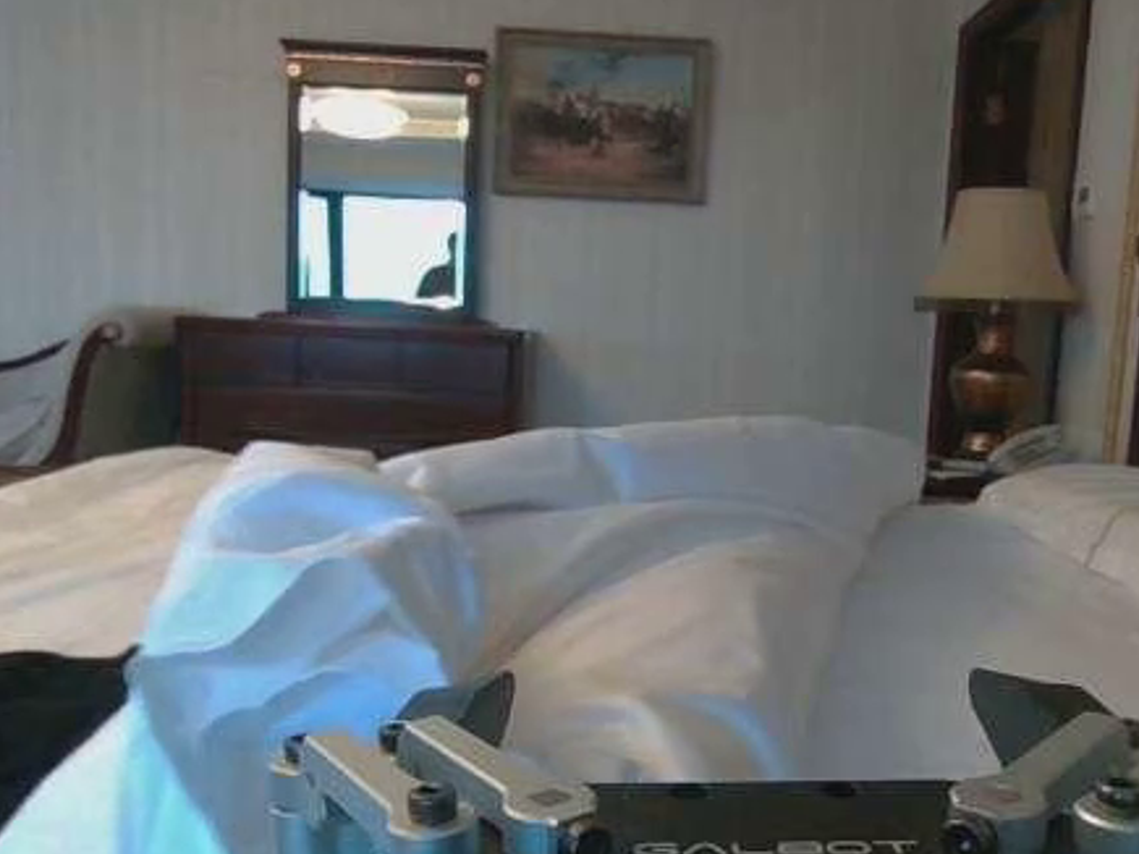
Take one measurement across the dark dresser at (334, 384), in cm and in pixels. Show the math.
Actual size: about 114.5 cm
Edges: (182, 380), (525, 391)
Size in pixels = sqrt((525 - 182)^2 + (391 - 380)^2) = 343 px
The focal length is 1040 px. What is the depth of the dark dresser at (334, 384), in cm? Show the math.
Depth = focal length * actual size / size in pixels = 1040 * 114.5 / 343 = 347.2 cm
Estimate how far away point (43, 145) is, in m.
3.779
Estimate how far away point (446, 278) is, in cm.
389.5
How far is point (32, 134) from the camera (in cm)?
377.3
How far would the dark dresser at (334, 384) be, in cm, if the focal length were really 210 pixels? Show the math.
Depth = focal length * actual size / size in pixels = 210 * 114.5 / 343 = 70.1 cm
